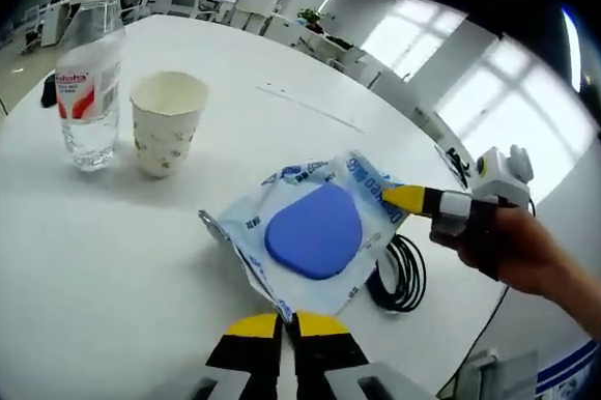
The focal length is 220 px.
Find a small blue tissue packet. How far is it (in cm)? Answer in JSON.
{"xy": [296, 280], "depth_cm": 15.3}
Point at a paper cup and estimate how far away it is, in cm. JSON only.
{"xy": [168, 101], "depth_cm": 15.4}
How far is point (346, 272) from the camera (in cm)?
17.3
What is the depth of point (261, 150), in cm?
27.1
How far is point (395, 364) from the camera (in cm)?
19.2
